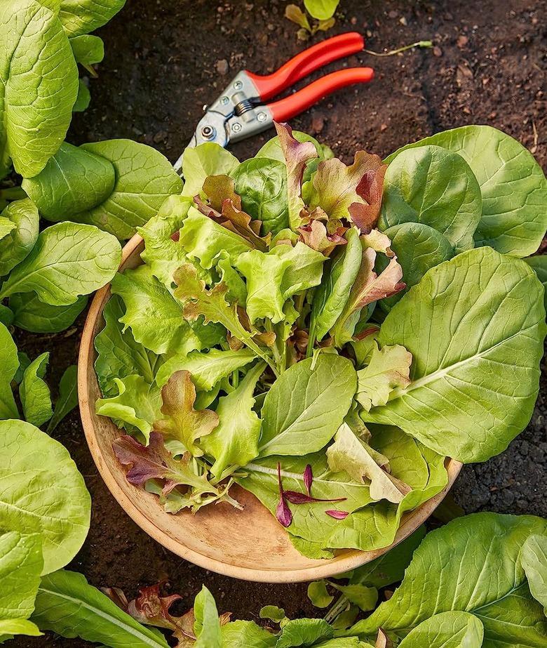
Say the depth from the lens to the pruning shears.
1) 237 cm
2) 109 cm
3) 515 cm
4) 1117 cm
2) 109 cm
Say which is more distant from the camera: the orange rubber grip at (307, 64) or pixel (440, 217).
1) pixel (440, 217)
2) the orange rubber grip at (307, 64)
2) the orange rubber grip at (307, 64)
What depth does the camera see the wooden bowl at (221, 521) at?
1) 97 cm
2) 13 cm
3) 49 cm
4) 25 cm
1) 97 cm
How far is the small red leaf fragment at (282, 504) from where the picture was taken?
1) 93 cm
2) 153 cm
1) 93 cm
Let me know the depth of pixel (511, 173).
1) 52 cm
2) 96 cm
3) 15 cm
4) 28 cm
2) 96 cm
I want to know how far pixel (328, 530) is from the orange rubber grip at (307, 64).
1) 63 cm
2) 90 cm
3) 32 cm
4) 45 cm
4) 45 cm
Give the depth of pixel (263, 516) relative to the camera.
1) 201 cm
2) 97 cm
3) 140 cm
2) 97 cm
